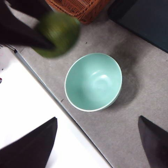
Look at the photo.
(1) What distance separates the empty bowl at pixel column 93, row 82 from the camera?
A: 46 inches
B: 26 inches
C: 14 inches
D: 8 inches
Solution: C
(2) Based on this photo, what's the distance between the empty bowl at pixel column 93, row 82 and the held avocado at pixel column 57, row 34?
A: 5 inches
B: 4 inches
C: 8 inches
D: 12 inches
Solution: C
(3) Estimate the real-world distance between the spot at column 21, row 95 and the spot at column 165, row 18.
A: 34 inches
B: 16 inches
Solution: B
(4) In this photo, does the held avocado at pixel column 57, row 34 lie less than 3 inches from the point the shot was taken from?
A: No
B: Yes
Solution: A
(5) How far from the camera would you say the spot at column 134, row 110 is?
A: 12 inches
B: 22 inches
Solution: A
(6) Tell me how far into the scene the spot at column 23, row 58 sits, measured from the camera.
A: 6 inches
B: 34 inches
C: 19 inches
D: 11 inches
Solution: C
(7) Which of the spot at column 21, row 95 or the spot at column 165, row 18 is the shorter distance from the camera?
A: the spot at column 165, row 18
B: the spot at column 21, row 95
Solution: A
